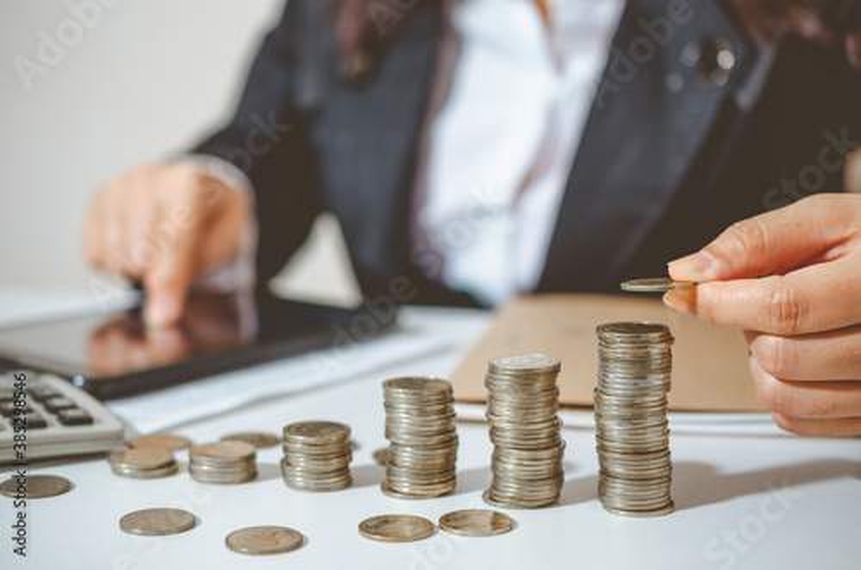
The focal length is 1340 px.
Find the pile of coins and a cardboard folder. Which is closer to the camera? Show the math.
Pile of coins: pixel (634, 419), depth ≈ 39.4 cm
Cardboard folder: pixel (579, 350), depth ≈ 53.3 cm
Comparison: 39.4 < 53.3
Closer: pile of coins
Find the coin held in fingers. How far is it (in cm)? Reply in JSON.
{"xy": [655, 285], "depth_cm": 40.3}
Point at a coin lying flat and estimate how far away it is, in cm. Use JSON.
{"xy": [264, 541], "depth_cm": 37.7}
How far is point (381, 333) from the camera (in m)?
0.660
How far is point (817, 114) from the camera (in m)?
0.724
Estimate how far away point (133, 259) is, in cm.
70.8
